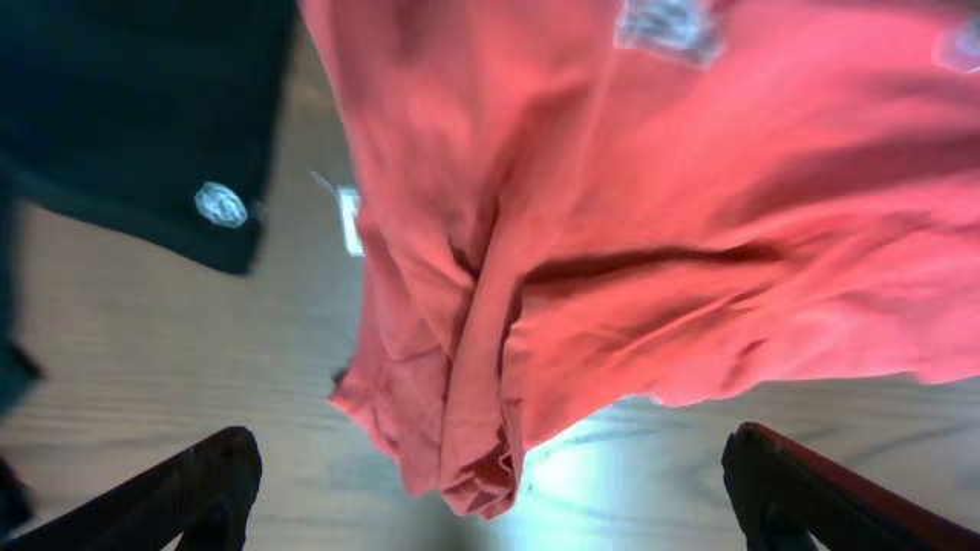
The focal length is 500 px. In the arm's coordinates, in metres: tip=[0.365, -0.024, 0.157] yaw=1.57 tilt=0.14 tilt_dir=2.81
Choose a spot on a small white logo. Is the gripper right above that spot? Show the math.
Small white logo: at (219, 204)
Going straight down, the gripper lands at: (479, 256)
Gap right in the image ≈ -0.122 m
Gap up in the image ≈ 0.018 m
Image right, in the arm's axes = (cos(yaw), sin(yaw)) = (cos(1.57), sin(1.57)) = (0.001, 1.000)
Image up, in the arm's axes = (-sin(yaw), cos(yaw)) = (-1.000, 0.001)
Move = gap right × image right + gap up × image up = -0.122 × (0.001, 1.000) + 0.018 × (-1.000, 0.001) = (-0.018, -0.122) m
New position = tip + move = (0.365, -0.024) + (-0.018, -0.122) = (0.347, -0.146) m
Distance to move = √((-0.018)² + (-0.122)²) = 0.123 m
Lined up (within 0.02 m)? 0.123 ≥ 0.02, so no
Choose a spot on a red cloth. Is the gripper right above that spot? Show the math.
Red cloth: at (665, 230)
Going straight down, the gripper lands at: (479, 256)
Gap right in the image ≈ 0.085 m
Gap up in the image ≈ 0.011 m
Image right, in the arm's axes = (cos(yaw), sin(yaw)) = (cos(1.57), sin(1.57)) = (0.001, 1.000)
Image up, in the arm's axes = (-sin(yaw), cos(yaw)) = (-1.000, 0.001)
Move = gap right × image right + gap up × image up = 0.085 × (0.001, 1.000) + 0.011 × (-1.000, 0.001) = (-0.011, 0.085) m
New position = tip + move = (0.365, -0.024) + (-0.011, 0.085) = (0.354, 0.061) m
Distance to move = √((-0.011)² + 0.085²) = 0.086 m
Lined up (within 0.02 m)? 0.086 ≥ 0.02, so no
